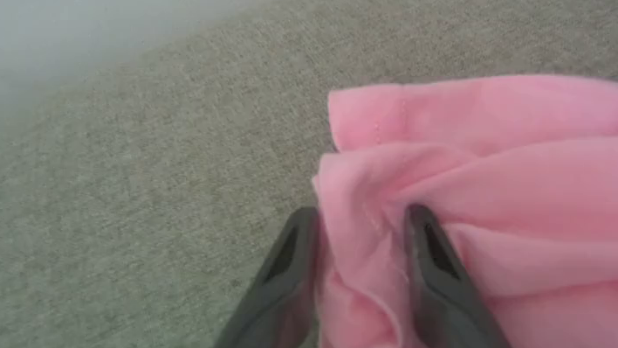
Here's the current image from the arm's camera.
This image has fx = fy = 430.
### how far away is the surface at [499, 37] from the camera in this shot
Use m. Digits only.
0.14

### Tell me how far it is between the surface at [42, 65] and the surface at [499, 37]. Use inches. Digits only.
10

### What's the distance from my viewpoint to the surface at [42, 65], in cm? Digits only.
28

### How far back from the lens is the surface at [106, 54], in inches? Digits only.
11

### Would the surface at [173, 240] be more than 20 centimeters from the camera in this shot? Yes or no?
no

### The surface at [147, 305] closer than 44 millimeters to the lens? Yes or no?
no

